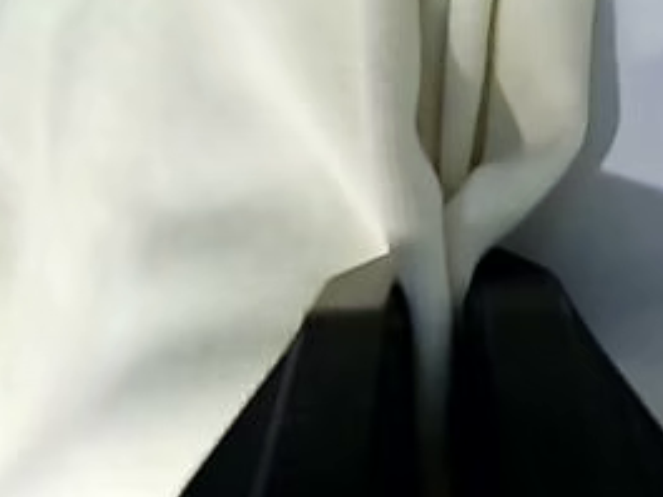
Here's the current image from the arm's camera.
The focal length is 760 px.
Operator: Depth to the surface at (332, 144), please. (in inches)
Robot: 4.1
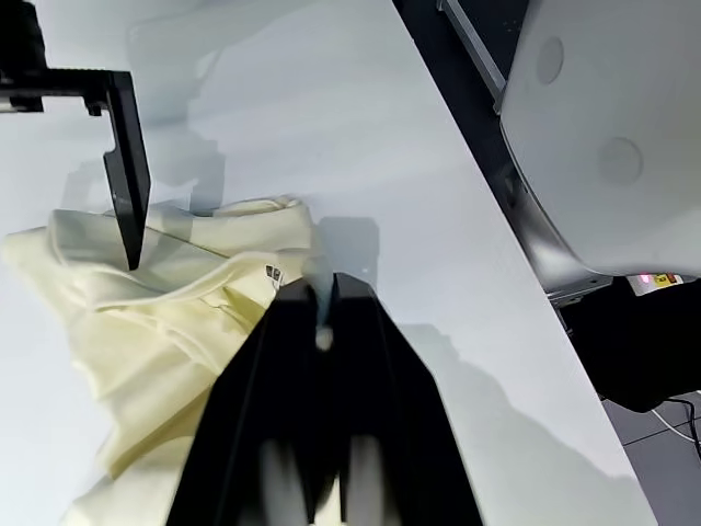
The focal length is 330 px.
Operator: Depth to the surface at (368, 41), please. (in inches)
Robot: 12.7
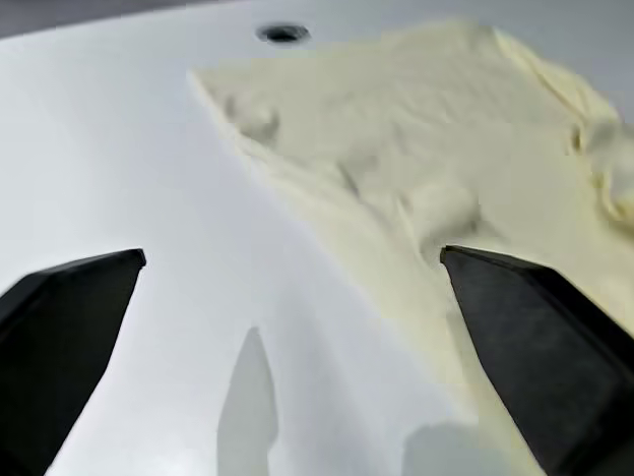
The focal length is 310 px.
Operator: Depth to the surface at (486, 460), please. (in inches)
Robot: 4.5
